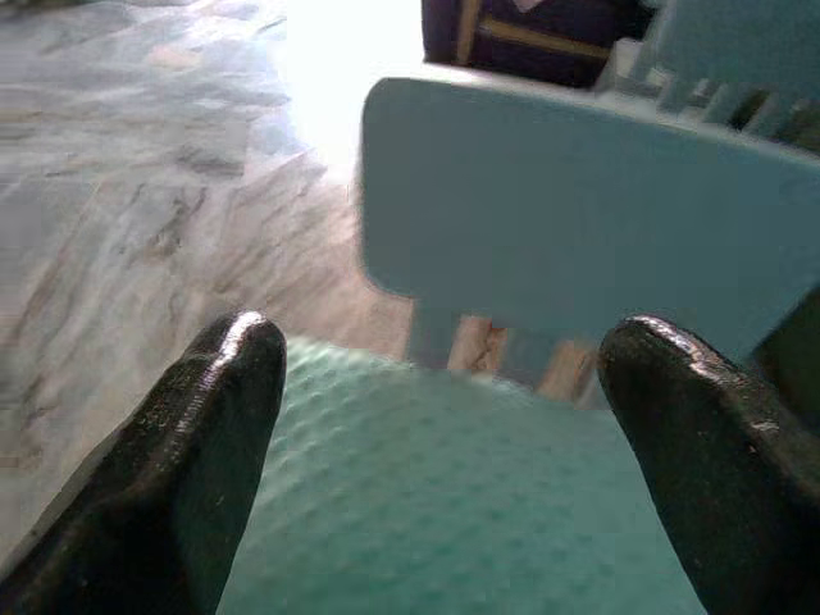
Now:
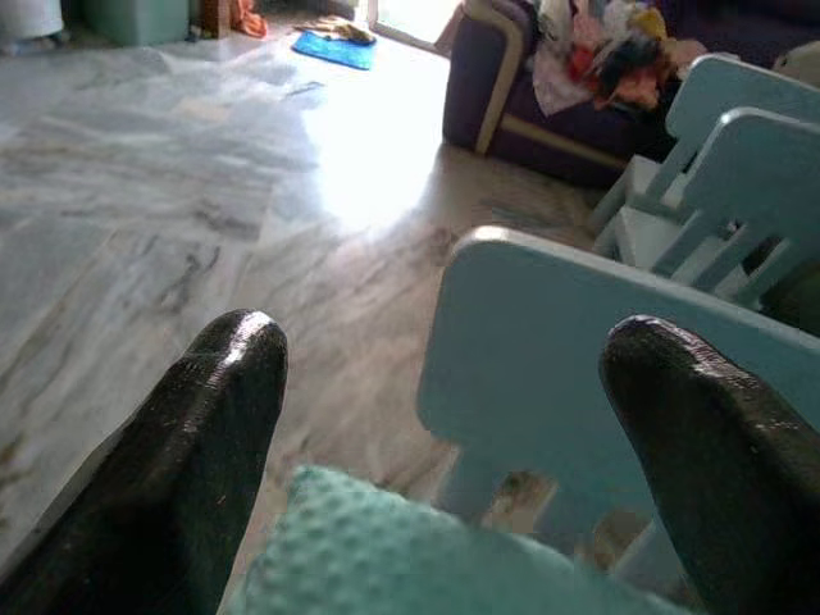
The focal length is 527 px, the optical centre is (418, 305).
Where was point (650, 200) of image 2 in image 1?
[633, 82]
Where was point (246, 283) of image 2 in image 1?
[235, 219]
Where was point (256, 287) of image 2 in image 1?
[245, 222]
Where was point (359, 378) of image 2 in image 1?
[353, 294]
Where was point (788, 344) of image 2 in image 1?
[703, 142]
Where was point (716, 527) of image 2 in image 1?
on the gripper
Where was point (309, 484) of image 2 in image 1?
hidden
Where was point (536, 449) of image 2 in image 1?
[481, 295]
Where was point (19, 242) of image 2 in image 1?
[11, 206]
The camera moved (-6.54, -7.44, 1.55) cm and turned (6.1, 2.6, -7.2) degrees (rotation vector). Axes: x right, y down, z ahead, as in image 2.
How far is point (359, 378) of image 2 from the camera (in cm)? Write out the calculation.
In image 1: (353, 294)
Lens distortion: small
Without the rotation = (353, 294) rotated by (-6.1, -2.6, 7.2) degrees = (327, 341)
Parallax in y = 341 - 378 = -37 px
Pixels from centre = 341 - 305 = 36 px
Depth = (focal length * move down - pixels from centre * move ahead) / parallax = (527 * (-7.44) - 36 * 1.55) / (-37) = (-3920.88 - 55.8) / (-37) = -3976.68 / (-37) = 107.5 cm
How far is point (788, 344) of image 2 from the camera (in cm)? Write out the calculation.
In image 1: (703, 142)
Lens distortion: small
Without the rotation = (703, 142) rotated by (-6.1, -2.6, 7.2) degrees = (681, 238)
Parallax in x = 681 - 788 = -107 px
Pixels from centre = 681 - 418 = 263 px
Depth = (focal length * move right - pixels from centre * move ahead) / parallax = (527 * (-6.54) - 263 * 1.55) / (-107) = (-3446.58 - 407.65) / (-107) = -3854.23 / (-107) = 36.0 cm
